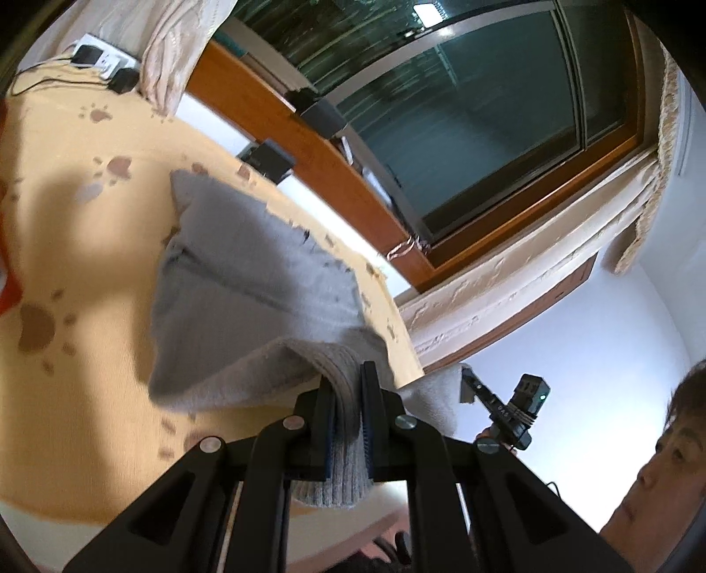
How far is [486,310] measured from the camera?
3.383ft

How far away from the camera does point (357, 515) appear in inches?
10.18

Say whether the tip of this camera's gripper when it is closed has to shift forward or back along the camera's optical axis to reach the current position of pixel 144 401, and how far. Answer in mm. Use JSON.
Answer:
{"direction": "forward", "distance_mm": 27}

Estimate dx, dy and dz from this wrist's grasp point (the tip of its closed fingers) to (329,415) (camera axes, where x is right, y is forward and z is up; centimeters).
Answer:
(-0.6, -4.8, -0.3)

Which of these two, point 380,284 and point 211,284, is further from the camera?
point 380,284

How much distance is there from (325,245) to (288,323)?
1.083 feet

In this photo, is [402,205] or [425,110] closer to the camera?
[402,205]

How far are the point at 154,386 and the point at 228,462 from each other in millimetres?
161

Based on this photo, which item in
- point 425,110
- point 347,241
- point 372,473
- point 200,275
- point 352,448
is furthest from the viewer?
point 425,110

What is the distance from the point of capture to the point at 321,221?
2.396 feet

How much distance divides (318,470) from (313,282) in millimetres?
410

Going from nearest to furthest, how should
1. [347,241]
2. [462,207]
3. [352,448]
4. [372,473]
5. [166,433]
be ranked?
[372,473] → [352,448] → [166,433] → [347,241] → [462,207]

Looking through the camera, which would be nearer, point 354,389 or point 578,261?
point 354,389

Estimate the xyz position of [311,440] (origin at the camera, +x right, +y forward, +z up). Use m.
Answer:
(-0.011, 0.073, -0.042)

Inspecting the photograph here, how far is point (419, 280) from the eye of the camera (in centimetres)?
105.7

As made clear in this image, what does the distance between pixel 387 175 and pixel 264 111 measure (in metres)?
0.44

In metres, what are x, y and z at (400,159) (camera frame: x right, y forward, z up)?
(0.327, 1.488, 0.868)

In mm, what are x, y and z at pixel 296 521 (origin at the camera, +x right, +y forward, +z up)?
(-49, 197, -216)

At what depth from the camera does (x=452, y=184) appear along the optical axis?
130.2 cm

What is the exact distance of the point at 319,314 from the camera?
44.5cm

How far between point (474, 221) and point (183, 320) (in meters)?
1.06

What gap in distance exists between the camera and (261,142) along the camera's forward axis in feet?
1.63

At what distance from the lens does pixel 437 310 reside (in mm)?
1082

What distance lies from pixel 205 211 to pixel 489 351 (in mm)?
2140

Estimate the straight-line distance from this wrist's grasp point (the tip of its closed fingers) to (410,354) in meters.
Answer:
0.66

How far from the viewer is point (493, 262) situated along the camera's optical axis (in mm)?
965

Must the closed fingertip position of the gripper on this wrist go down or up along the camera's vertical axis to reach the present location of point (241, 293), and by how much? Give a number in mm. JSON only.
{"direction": "up", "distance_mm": 43}
